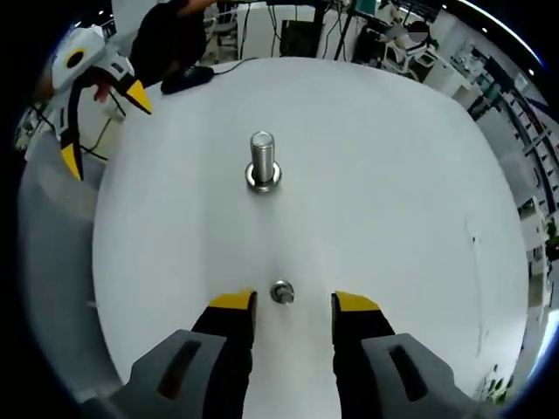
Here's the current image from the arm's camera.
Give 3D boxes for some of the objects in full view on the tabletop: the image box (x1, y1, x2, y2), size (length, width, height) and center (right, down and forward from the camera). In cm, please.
silver metal bolt: [245, 132, 281, 193], [3.6, 2.4, 6.7], [-1.6, -3.7, 16.4] cm

